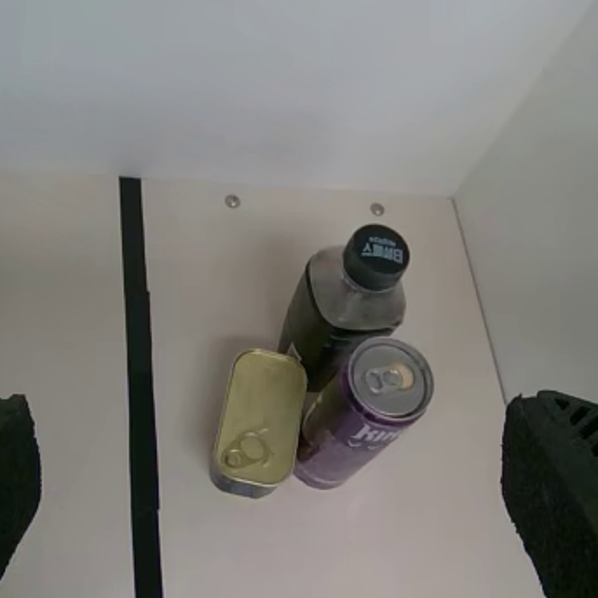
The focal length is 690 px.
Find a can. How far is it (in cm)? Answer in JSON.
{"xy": [379, 394], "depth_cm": 40.0}
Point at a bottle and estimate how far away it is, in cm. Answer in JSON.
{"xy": [347, 300], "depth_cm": 44.7}
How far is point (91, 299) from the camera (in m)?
0.540
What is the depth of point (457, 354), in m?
0.615
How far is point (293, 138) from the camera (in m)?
0.587
